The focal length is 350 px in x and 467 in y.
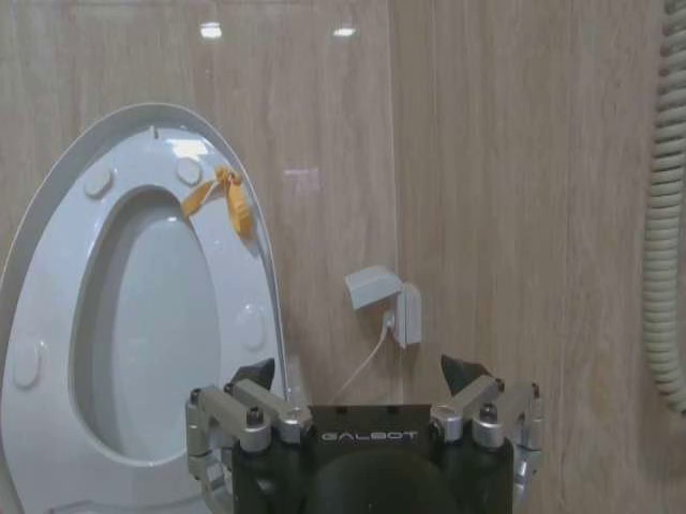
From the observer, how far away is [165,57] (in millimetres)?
767

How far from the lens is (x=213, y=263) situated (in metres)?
0.516

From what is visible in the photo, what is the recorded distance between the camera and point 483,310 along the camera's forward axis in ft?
1.640

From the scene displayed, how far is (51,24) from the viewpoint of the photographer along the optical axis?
2.408 ft

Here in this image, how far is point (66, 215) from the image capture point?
515mm

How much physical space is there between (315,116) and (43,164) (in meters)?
0.595

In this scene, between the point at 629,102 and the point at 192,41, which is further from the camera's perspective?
the point at 192,41

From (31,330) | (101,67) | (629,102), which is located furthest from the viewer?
(101,67)

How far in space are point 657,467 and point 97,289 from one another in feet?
2.220

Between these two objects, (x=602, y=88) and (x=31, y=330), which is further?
(x=31, y=330)

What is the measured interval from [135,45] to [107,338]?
51.0 cm

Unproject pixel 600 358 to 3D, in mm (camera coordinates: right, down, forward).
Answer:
(238, 66, 321)

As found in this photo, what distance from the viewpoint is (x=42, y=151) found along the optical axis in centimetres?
74.6

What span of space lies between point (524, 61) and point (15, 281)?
727 mm

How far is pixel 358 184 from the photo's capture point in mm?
824

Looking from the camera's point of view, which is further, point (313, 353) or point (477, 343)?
point (313, 353)

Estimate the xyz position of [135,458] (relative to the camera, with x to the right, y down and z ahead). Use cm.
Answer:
(-30.6, 21.3, 50.3)

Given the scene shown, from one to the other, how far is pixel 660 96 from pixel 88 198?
67.6cm

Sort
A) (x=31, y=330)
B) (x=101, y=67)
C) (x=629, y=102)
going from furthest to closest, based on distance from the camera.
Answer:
(x=101, y=67) > (x=31, y=330) > (x=629, y=102)

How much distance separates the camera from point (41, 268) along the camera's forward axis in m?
0.501

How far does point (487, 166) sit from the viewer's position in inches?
18.68

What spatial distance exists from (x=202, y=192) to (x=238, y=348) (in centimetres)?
18.5

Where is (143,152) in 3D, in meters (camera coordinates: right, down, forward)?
(-0.318, -0.131, 0.543)
